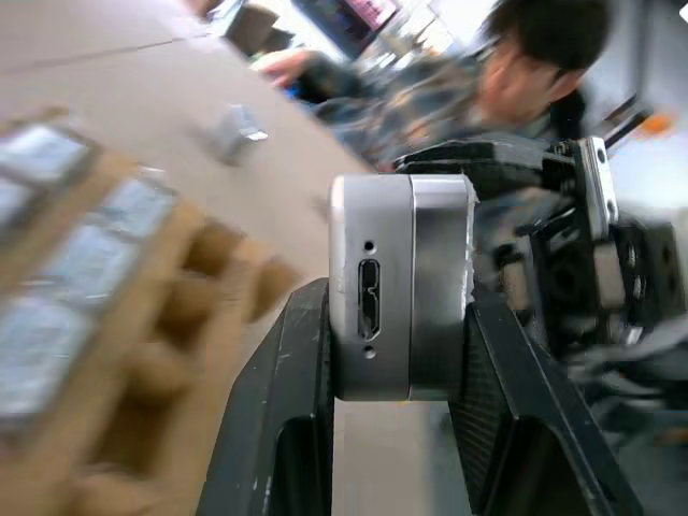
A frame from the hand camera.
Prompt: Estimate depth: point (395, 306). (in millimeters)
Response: 75

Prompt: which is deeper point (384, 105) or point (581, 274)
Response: point (384, 105)

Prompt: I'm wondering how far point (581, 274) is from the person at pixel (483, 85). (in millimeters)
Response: 880

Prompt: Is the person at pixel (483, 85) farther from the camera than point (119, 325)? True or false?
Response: true

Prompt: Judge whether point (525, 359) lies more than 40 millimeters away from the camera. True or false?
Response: true

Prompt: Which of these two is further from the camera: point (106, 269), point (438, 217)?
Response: point (106, 269)

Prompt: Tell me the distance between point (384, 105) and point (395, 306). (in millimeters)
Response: 1035

